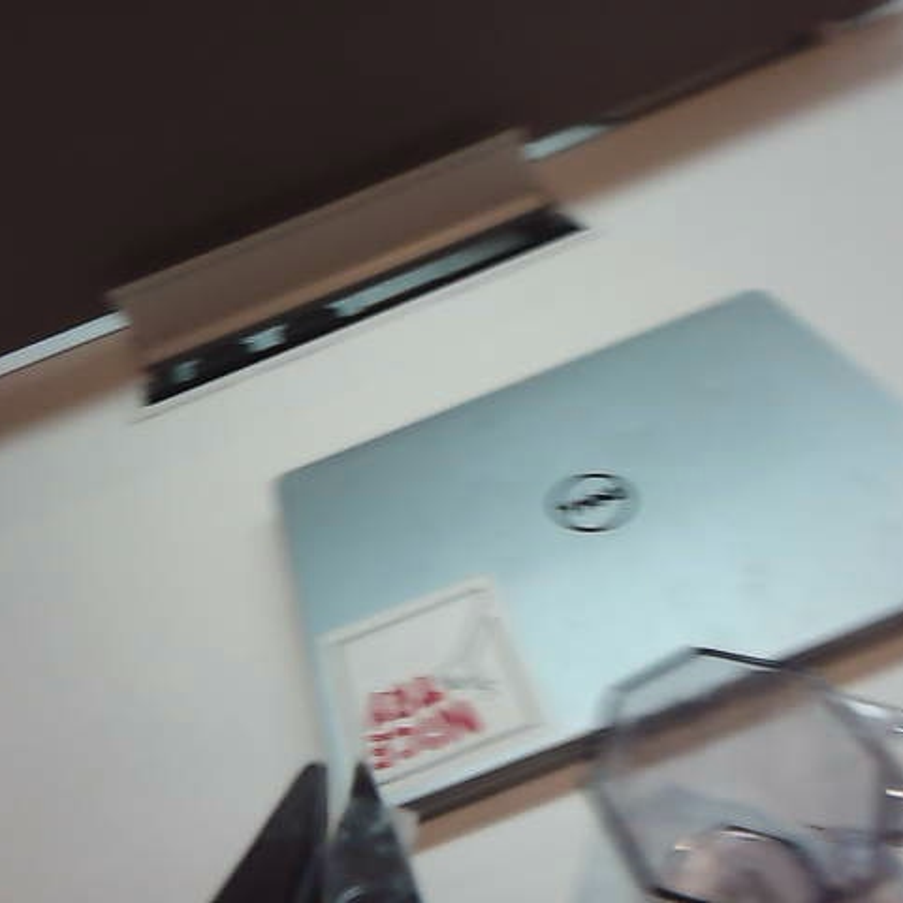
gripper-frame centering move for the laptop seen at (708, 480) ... right: 14.7 centimeters; down: 13.5 centimeters
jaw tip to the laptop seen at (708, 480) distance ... 35.7 centimeters
